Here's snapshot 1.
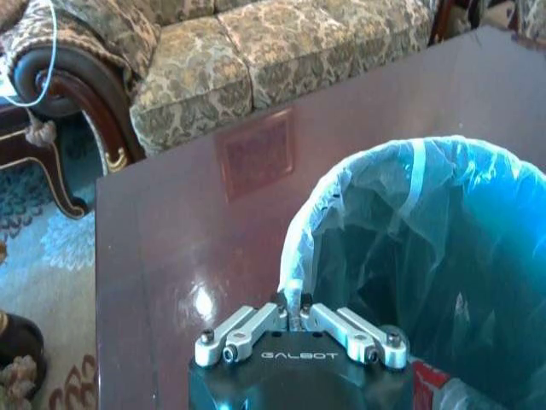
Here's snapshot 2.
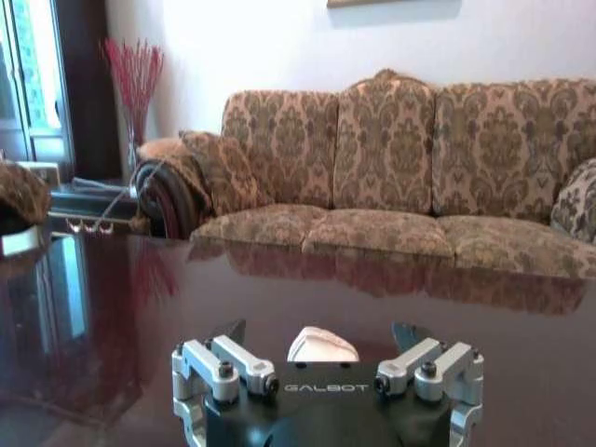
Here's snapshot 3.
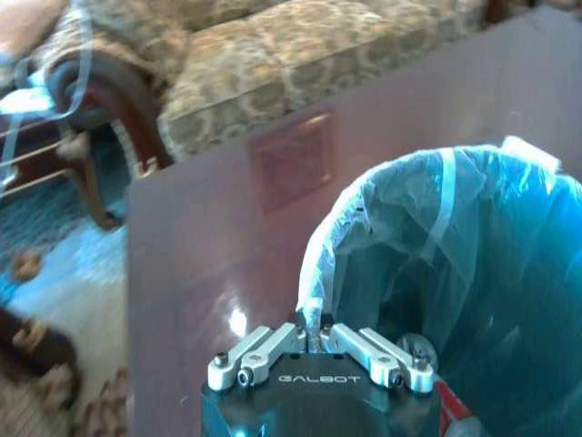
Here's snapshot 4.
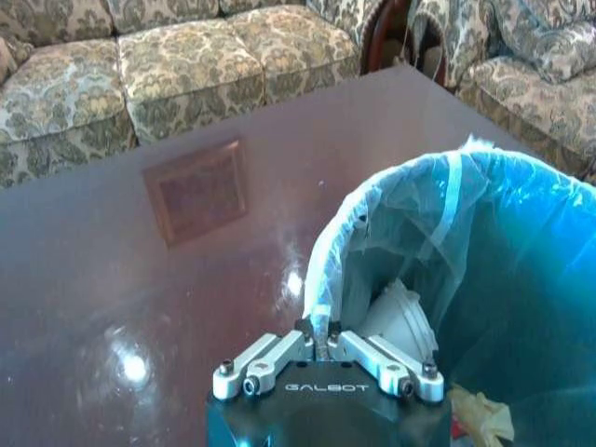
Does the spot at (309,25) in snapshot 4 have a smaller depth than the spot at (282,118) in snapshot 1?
Nope.

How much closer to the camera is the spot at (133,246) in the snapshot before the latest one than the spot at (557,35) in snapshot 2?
90.3 cm.

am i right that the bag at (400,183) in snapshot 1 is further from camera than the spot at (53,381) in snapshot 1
Nope.

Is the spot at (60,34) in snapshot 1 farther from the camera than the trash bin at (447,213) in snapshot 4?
Yep.

